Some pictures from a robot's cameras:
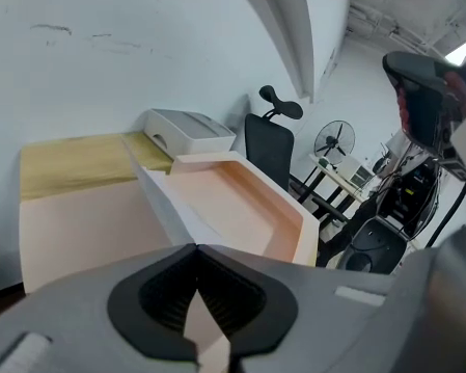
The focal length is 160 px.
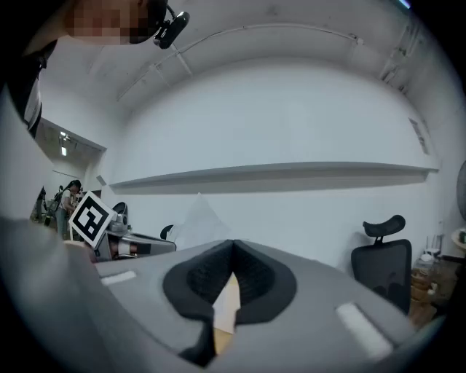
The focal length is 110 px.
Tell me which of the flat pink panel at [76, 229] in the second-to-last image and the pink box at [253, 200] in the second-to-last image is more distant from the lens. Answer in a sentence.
The pink box lies farther out.

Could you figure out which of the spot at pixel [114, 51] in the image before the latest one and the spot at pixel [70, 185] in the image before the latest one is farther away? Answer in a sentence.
The spot at pixel [114, 51] in the image before the latest one is more distant.

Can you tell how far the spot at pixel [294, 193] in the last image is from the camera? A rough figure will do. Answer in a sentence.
Its depth is about 75 cm.

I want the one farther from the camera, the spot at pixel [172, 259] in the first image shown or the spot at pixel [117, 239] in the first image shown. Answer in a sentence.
The spot at pixel [117, 239] in the first image shown is further away.

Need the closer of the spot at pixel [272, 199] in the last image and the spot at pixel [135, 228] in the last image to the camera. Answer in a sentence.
I'd say the spot at pixel [272, 199] in the last image.

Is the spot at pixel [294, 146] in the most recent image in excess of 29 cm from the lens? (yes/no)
yes

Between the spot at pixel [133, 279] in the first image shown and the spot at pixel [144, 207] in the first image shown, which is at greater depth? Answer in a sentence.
That's the spot at pixel [144, 207] in the first image shown.

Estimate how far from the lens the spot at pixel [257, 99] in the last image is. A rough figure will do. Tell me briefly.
Roughly 81 cm from the viewpoint.

